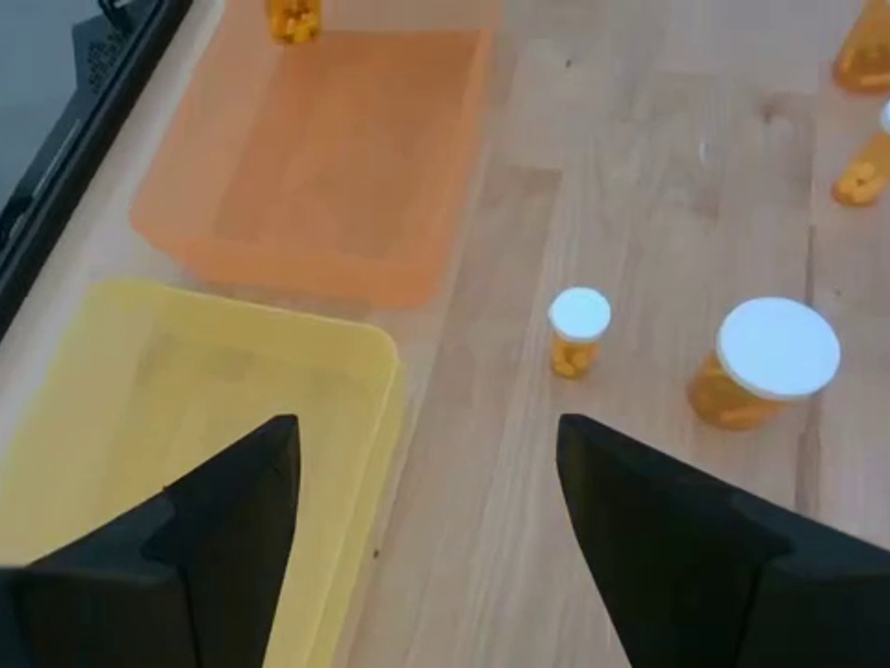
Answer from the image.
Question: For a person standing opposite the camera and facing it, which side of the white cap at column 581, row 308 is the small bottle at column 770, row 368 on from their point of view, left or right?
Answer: left

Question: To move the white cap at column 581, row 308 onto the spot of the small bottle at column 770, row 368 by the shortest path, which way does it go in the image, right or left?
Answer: right

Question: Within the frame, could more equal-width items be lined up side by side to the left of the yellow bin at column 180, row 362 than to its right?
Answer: no

